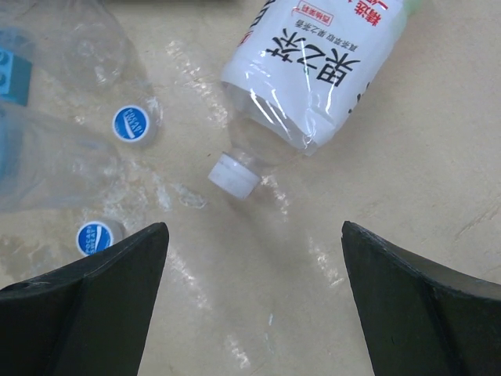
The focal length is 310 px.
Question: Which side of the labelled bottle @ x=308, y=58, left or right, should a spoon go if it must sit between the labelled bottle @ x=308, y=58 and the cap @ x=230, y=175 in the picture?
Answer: left

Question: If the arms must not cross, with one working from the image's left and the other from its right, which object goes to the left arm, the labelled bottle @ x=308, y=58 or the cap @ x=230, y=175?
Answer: the cap

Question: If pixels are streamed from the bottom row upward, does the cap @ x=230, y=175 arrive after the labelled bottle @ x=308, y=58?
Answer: no

